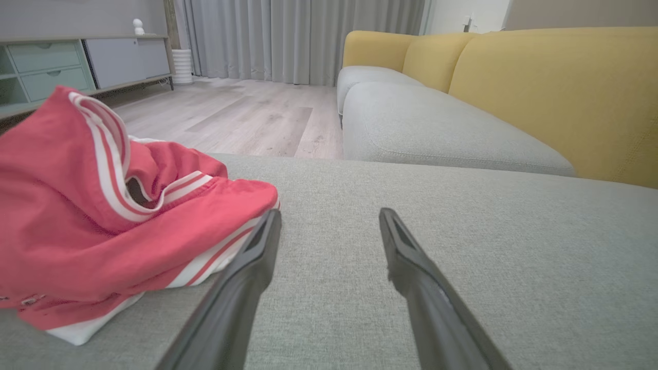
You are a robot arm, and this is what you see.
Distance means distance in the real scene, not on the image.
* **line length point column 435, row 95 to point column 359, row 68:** 1263 mm
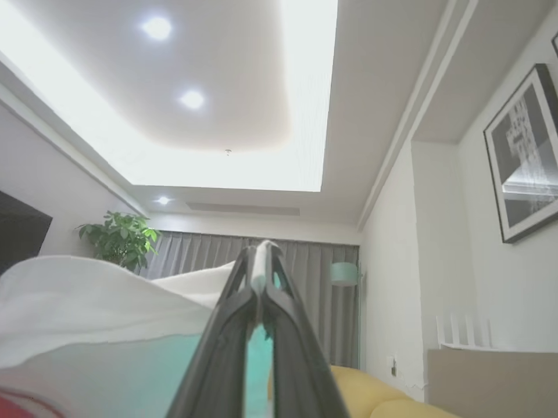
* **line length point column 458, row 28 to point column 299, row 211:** 2418 mm
